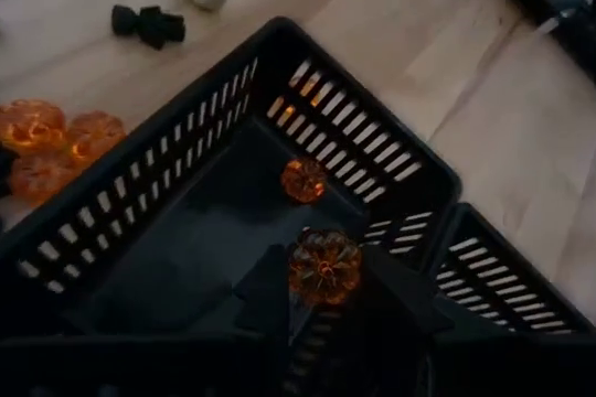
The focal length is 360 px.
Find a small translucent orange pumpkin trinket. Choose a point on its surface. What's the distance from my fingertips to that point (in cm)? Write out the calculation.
Where the fingertips would meet: at (329, 264), depth: about 11.0 cm
Small translucent orange pumpkin trinket: at (301, 175), depth: about 18.5 cm
Forward = object depth - fingertip depth = 18.5 - 11.0 = 7.5 cm
Right of the fingertips: about -0.7 cm
Down from the fingertips: about -3.2 cm
Distance = sqrt(forward^2 + right^2 + down^2) = sqrt(7.5^2 + (-0.7)^2 + (-3.2)^2) = 8.2 cm
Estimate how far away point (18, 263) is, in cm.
9.6
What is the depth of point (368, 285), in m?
0.088
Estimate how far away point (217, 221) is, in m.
0.168
